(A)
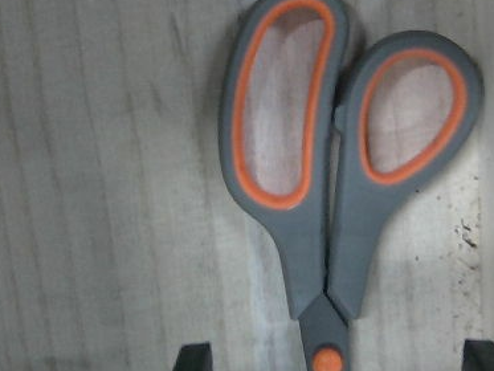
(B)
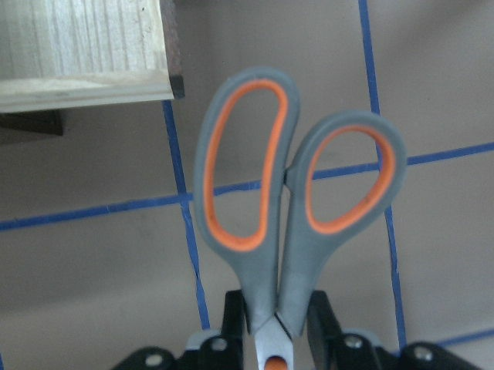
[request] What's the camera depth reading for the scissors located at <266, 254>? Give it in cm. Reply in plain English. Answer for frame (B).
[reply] The estimated depth of the scissors located at <266, 254> from the camera is 13.7 centimeters.
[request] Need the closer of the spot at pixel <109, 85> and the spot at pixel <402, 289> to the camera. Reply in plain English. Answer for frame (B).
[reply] In the comparison between the spot at pixel <109, 85> and the spot at pixel <402, 289>, the closer to the camera is the spot at pixel <109, 85>.
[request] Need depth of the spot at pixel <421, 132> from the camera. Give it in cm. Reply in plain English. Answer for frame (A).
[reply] The spot at pixel <421, 132> sits 19.4 centimeters from the camera.
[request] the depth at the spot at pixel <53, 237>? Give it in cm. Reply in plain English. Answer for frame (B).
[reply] In camera coordinates, the spot at pixel <53, 237> has a depth of 40.3 centimeters.
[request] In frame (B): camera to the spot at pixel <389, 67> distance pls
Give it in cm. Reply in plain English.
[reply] The distance between the camera and the spot at pixel <389, 67> comes out to 42.4 centimeters.
